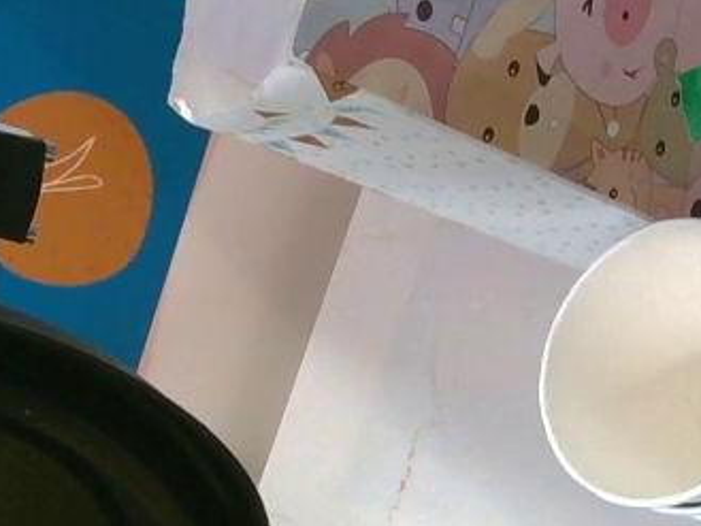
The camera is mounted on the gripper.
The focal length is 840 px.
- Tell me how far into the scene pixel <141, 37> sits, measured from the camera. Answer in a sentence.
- Its depth is about 69.1 centimeters.
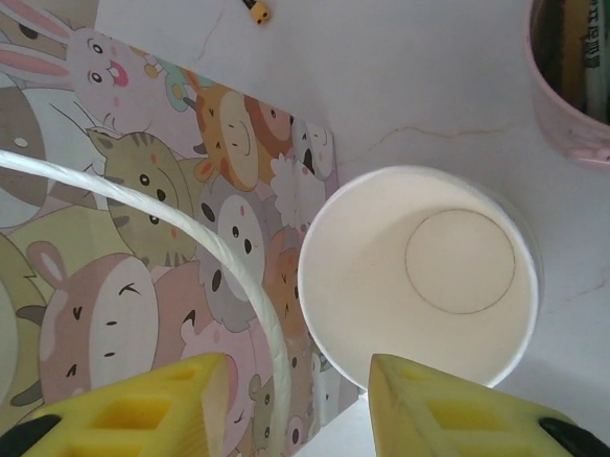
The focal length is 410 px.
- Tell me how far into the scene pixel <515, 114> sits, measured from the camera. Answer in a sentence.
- Its depth is about 26.0 centimeters.
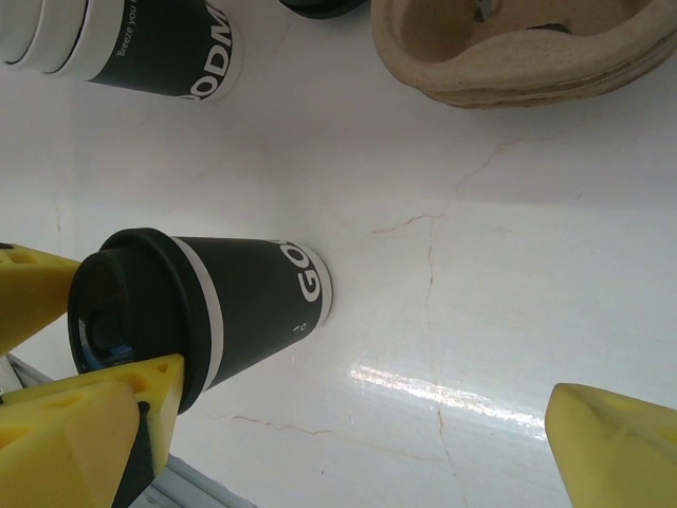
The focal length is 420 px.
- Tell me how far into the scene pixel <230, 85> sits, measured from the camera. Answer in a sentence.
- Its depth is about 29.8 centimeters.
